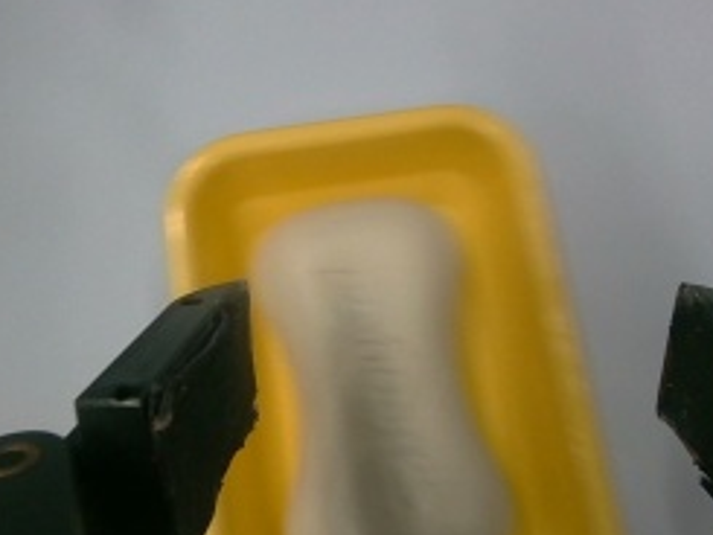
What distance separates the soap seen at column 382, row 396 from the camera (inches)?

Looks like 5.4 in.

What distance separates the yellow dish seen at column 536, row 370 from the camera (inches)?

Looks like 6.0 in.

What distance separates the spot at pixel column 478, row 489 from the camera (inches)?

Looks like 5.2 in.

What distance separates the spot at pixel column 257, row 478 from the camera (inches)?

Looks like 6.1 in.

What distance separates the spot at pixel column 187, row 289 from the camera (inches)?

Looks like 6.0 in.

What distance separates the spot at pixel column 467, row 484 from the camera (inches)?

Looks like 5.2 in.

